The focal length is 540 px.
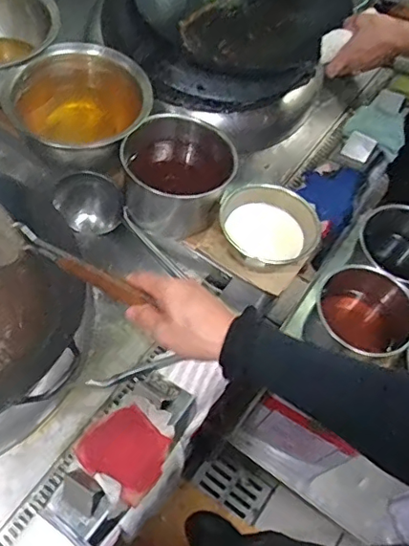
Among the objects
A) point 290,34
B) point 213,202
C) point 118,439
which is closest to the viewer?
point 118,439

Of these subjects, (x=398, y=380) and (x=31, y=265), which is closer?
(x=398, y=380)

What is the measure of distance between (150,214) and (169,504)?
884 millimetres

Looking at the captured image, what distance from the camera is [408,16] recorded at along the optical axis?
1.368 meters

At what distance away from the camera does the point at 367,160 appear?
1.129m

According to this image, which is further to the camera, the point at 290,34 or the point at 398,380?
the point at 290,34

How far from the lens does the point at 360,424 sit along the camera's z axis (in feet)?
1.790

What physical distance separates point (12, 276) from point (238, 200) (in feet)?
1.380

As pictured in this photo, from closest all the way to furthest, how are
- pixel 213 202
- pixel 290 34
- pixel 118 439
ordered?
pixel 118 439, pixel 213 202, pixel 290 34

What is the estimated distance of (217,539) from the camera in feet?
4.750

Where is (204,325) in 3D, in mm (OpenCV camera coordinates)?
(-3, 53, 552)

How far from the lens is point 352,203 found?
3.728 ft

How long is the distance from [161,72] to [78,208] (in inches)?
12.84

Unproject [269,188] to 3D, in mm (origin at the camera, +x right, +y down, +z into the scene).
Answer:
(107, -149, 985)

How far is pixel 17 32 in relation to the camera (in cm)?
108.9

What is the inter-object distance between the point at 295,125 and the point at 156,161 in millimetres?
414

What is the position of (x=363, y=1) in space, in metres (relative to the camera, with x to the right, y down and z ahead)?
(0.401, -0.707, 1.490)

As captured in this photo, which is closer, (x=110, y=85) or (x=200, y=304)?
(x=200, y=304)

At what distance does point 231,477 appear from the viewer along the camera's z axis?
1.514 m

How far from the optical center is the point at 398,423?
0.536 meters

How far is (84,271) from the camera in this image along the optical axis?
644mm

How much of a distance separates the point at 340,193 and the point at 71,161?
542 millimetres

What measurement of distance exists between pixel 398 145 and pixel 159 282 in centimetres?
75.3
